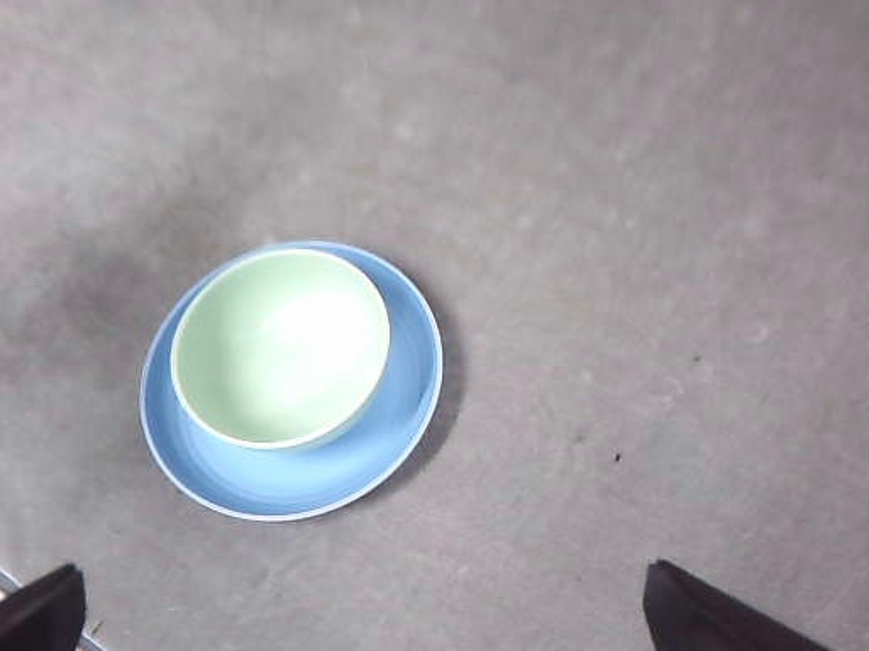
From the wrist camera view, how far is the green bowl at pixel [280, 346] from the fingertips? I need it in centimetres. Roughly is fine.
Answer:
About 40 cm.
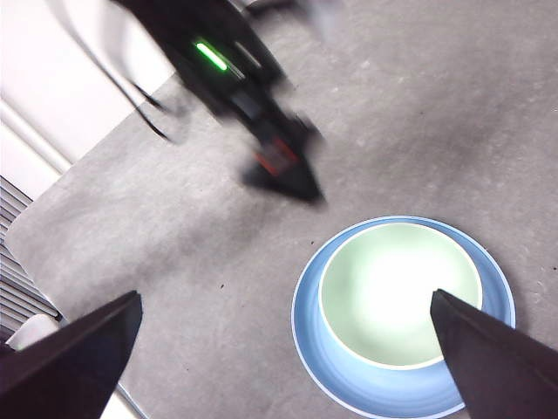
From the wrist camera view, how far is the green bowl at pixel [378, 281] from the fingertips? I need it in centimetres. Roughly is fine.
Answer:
About 30 cm.
